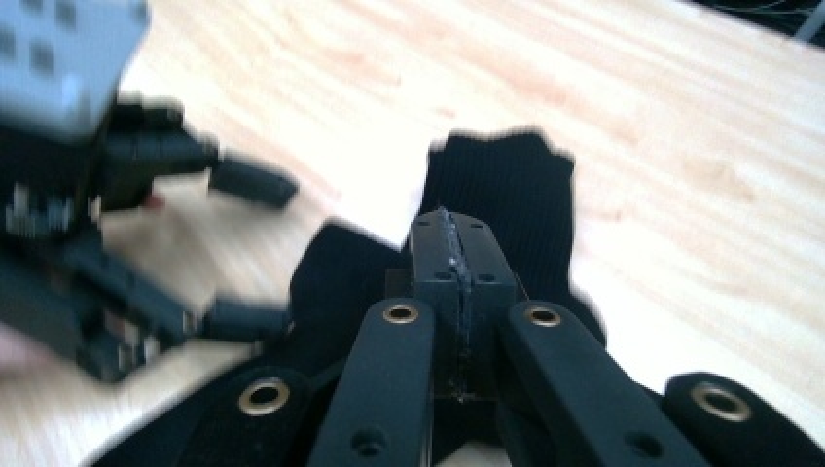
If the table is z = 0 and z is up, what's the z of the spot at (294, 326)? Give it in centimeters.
It's 1.8cm up.
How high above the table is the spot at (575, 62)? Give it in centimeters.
Its height is 0.0cm.
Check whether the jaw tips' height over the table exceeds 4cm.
yes
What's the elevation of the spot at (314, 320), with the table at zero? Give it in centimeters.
Its height is 2.0cm.
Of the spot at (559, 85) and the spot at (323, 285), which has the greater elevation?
The spot at (323, 285) is higher.
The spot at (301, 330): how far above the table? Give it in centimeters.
It's 1.8cm up.
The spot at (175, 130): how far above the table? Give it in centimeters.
It's 5.3cm up.
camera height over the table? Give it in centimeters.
The camera is at 18.4cm.
